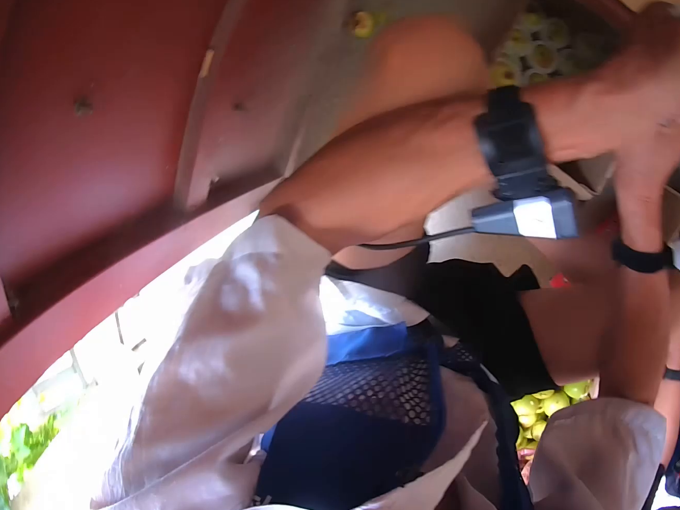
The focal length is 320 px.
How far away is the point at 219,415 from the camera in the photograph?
0.493ft

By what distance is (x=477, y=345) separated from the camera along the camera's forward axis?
0.55 metres

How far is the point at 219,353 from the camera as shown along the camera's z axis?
16.4cm

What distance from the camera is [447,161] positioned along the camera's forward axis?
171mm

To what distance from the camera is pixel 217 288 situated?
198 millimetres

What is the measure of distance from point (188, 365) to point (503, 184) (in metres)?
0.21

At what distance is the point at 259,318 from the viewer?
17.9cm

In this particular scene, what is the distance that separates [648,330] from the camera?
0.608ft

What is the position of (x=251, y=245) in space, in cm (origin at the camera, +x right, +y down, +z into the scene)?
(-6.0, -0.7, 20.9)

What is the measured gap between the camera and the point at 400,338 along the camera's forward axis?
0.920ft

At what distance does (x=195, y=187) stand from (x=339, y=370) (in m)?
0.29

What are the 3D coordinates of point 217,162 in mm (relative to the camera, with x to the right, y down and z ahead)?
(-173, -127, 408)

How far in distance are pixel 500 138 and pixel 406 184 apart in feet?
0.21

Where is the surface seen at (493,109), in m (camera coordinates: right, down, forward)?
(0.080, -0.078, 0.142)

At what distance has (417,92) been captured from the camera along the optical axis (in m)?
0.20
